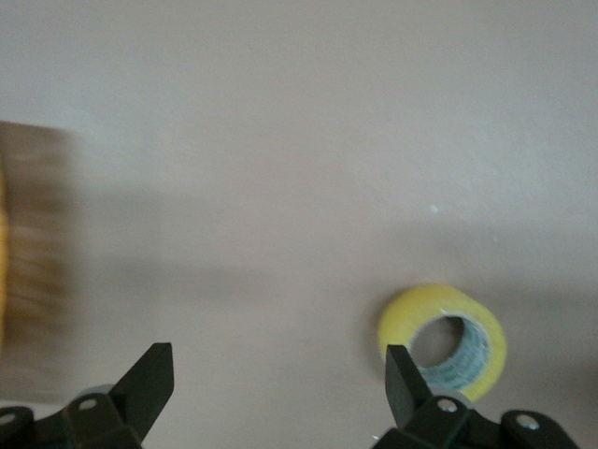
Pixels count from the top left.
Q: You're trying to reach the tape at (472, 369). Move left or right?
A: Right
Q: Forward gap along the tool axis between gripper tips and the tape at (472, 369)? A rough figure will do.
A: 17 cm
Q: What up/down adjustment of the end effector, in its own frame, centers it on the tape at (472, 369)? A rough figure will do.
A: 9 cm down
